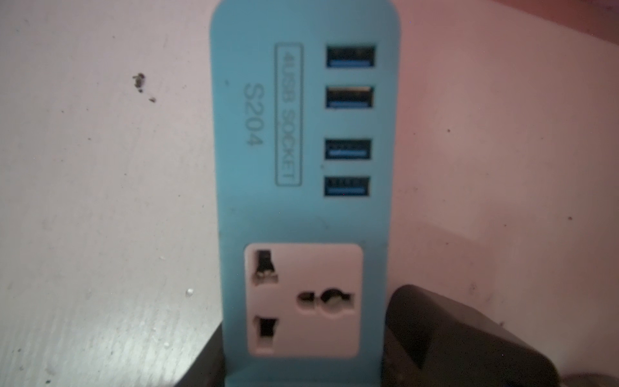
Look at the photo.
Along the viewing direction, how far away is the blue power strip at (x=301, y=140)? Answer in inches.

2.2

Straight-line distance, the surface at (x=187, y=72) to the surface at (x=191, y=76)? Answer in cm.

0.3

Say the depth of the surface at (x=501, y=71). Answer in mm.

113

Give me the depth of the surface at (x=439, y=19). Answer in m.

0.114

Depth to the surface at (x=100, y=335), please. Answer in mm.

105

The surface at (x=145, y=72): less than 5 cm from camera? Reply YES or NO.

NO.

